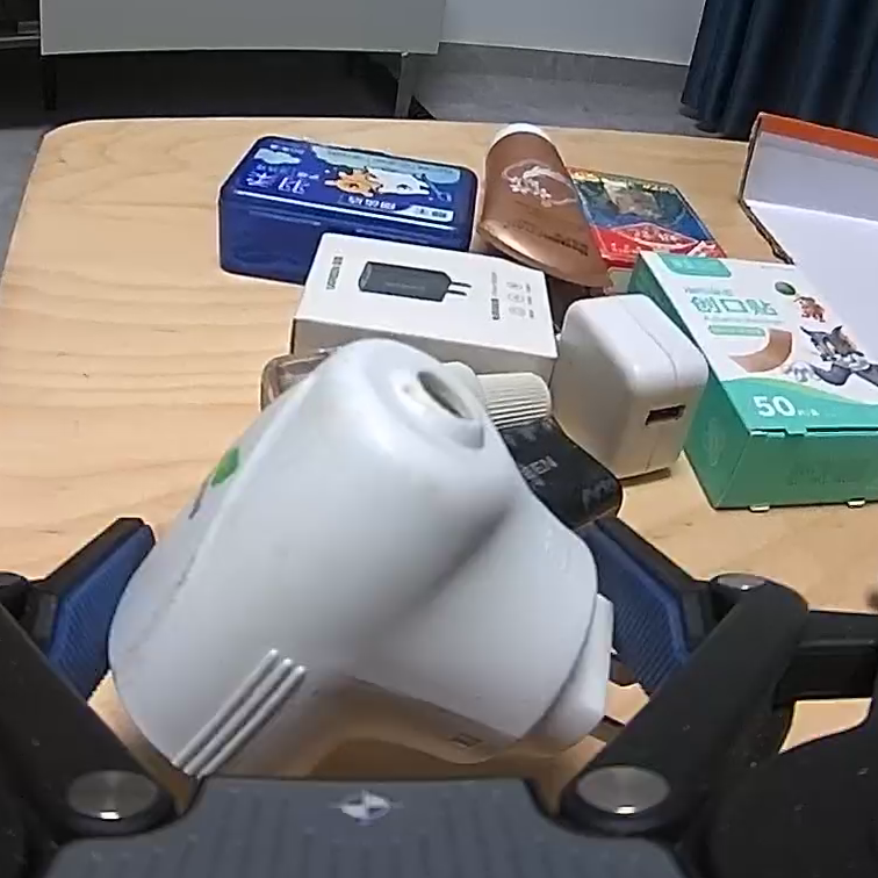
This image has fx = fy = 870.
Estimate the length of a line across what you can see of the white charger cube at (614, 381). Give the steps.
Physical size ≈ 4.0 cm
Opposite edges: (555, 361), (690, 408)
Size in pixels = √((690 - 555)² + (408 - 361)²) = 143 px
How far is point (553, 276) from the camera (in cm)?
28.7
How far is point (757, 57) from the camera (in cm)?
160.4
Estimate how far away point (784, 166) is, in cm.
41.6
